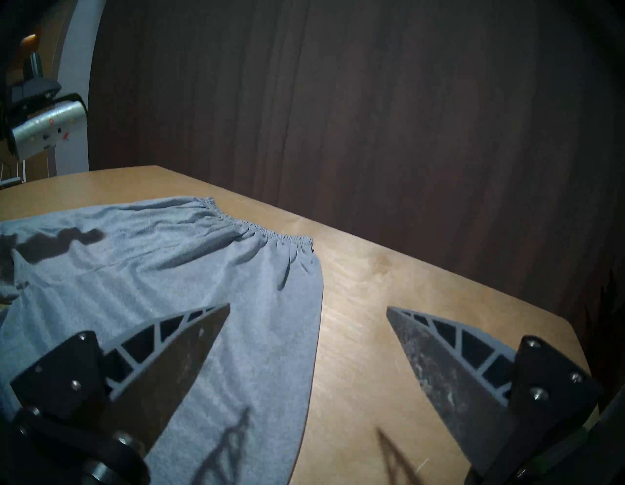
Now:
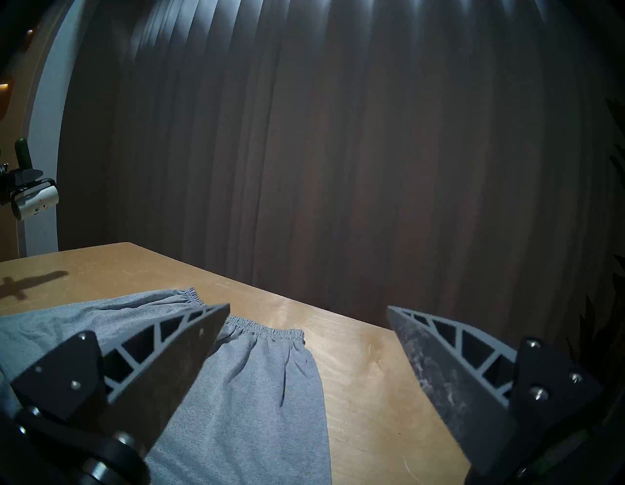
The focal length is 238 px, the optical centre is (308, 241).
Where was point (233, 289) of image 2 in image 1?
[251, 205]
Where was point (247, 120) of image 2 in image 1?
[278, 49]
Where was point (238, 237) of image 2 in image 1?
[264, 172]
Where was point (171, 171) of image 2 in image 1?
[201, 105]
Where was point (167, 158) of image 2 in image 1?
[197, 91]
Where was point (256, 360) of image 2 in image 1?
[263, 255]
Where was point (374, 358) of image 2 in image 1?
[380, 271]
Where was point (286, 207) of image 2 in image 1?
[314, 142]
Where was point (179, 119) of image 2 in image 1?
[209, 51]
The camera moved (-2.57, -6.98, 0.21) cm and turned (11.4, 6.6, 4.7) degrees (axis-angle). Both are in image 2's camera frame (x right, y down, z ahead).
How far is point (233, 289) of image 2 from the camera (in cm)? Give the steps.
Same point in image 1: (251, 205)
Lens distortion: small
With the camera's turn undone = (251, 205) rotated by (-11.4, -6.6, -4.7) degrees = (221, 258)
Disparity in y = 258 − 289 = -31 px
Pixels from centre = 258 − 241 = 17 px
Depth = (focal length × move down − pixels from centre × move ahead) ÷ disparity = (238 × (-6.98) − 17 × 0.21) ÷ (-31) = (-1661.24 − 3.57) ÷ (-31) = -1664.81 ÷ (-31) = 53.7 cm
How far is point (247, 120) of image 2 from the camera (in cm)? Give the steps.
Same point in image 1: (278, 49)
Lens distortion: too large to triangulate
Estimated depth ≈ 121.9 cm
